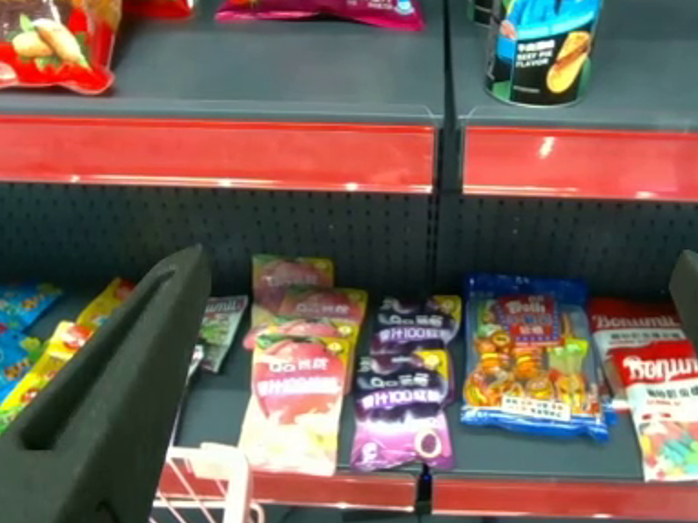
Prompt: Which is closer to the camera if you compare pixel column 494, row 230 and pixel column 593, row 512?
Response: That's pixel column 593, row 512.

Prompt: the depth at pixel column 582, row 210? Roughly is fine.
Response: It's roughly 29 inches from the lens.

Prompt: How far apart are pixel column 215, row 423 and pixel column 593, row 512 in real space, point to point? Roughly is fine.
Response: 17 inches or so.

